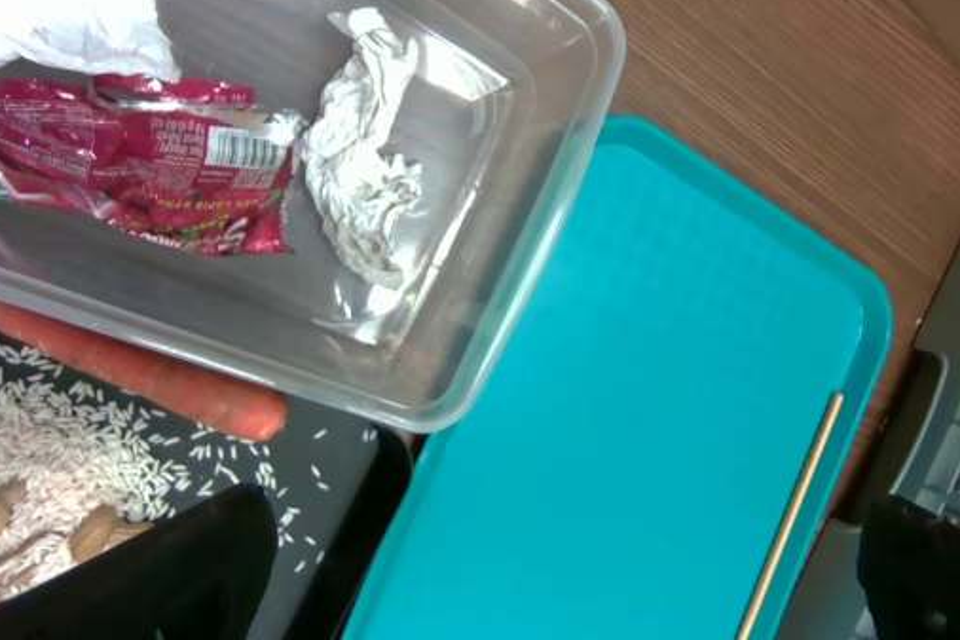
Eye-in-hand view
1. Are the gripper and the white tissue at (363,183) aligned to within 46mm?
No.
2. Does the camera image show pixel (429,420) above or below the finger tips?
Above.
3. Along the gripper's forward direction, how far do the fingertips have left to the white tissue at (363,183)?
207mm.
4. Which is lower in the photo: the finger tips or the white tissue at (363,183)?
The finger tips.
